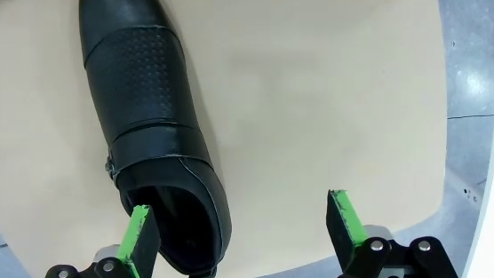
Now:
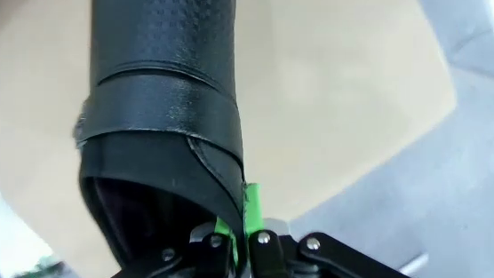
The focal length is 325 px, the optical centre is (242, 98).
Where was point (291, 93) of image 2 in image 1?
[313, 168]
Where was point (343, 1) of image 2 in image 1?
[393, 100]
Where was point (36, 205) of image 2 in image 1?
out of view
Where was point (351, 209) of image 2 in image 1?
hidden
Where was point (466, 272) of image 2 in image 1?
out of view
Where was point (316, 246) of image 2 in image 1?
on the gripper
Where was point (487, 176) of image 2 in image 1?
hidden
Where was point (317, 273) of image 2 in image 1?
on the gripper
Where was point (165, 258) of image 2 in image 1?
on the gripper
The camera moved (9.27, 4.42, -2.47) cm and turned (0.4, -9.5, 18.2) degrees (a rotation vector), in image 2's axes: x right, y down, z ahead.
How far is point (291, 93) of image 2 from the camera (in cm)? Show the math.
In image 1: (313, 168)
Lens distortion: small
Corrected for the turn = (313, 168) rotated by (-0.4, 9.5, -18.2) degrees = (392, 138)
Shift in x = 392 - 291 = 101 px
Pixels from centre = 392 - 242 = 150 px
Depth = (focal length × move right - pixels from centre × move ahead) / shift = (325 × 9.27 - 150 × (-2.47)) / 101 = (3012.75 - (-370.5)) / 101 = 3383.25 / 101 = 33.5 cm
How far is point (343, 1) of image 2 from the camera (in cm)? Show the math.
In image 1: (393, 100)
Lens distortion: too large to triangulate
Depth by eye ≈ 29.9 cm
